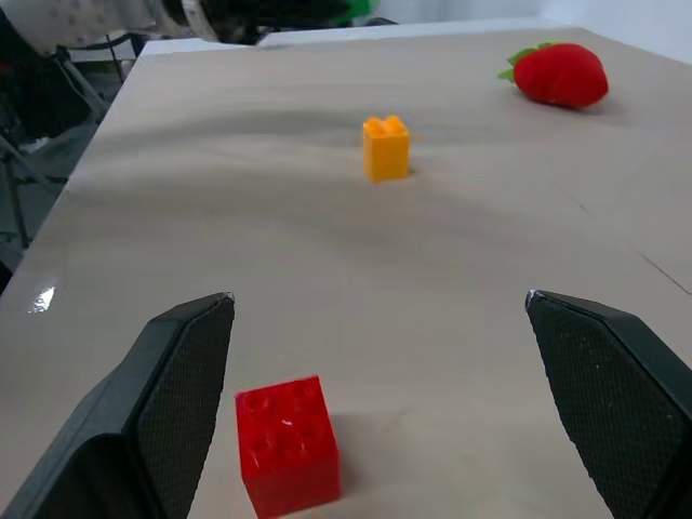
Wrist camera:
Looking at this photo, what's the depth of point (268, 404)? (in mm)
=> 145 millimeters
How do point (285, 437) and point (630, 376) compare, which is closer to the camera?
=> point (630, 376)
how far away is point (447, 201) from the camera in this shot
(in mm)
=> 311 millimeters
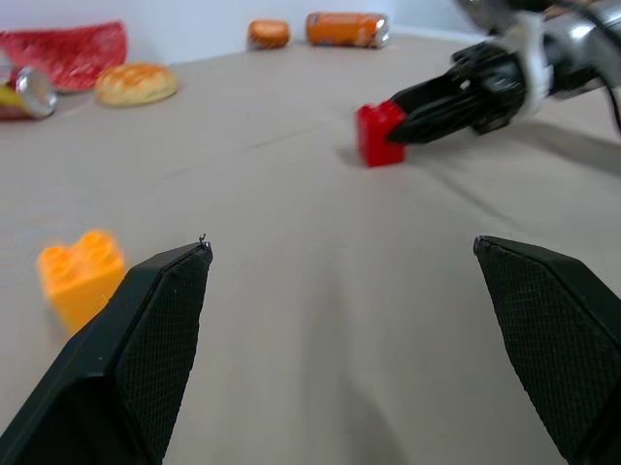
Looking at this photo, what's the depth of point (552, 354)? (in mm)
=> 70 millimeters
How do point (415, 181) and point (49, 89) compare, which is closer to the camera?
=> point (415, 181)
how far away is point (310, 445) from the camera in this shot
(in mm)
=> 136 millimeters
